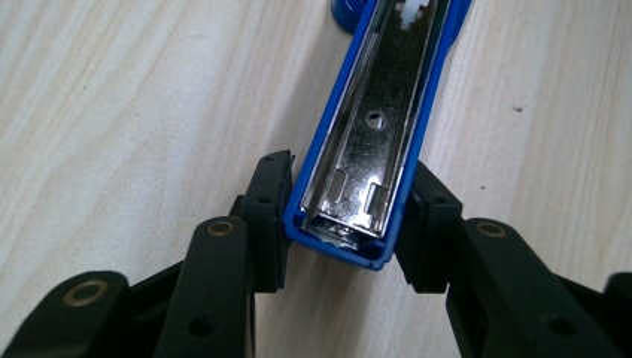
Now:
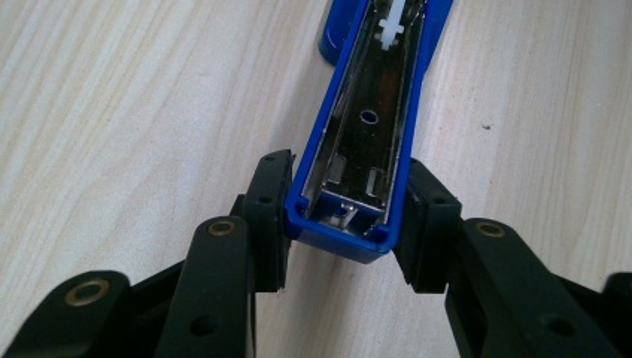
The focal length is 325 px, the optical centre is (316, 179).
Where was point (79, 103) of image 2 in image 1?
[49, 66]
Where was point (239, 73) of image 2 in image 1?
[239, 38]
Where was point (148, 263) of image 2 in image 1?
[132, 256]
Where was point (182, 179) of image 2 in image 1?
[172, 159]
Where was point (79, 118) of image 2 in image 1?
[49, 84]
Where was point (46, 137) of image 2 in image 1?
[9, 106]
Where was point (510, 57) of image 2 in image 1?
[546, 31]
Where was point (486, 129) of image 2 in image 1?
[518, 111]
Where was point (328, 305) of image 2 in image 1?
[339, 305]
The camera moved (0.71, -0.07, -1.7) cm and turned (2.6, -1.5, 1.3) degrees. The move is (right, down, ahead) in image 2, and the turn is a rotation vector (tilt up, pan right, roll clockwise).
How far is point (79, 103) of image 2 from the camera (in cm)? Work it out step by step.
Same point in image 1: (49, 66)
Lens distortion: small
Without the rotation = (49, 66) rotated by (-2.6, 1.5, -1.3) degrees = (64, 90)
Parallax in x = 64 - 79 = -15 px
Pixels from centre = 64 - 316 = -252 px
Depth = (focal length * move right - pixels from centre * move ahead) / parallax = (325 * 0.71 - (-252) * (-1.7)) / (-15) = (230.75 - 428.4) / (-15) = -197.65 / (-15) = 13.2 cm
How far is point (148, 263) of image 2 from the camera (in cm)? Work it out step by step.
Same point in image 1: (132, 256)
Lens distortion: small
Without the rotation = (132, 256) rotated by (-2.6, 1.5, -1.3) degrees = (143, 275)
Parallax in y = 275 - 263 = 12 px
Pixels from centre = 275 - 179 = 96 px
Depth = (focal length * move down - pixels from centre * move ahead) / parallax = (325 * (-0.07) - 96 * (-1.7)) / 12 = (-22.75 - (-163.2)) / 12 = 140.45 / 12 = 11.7 cm
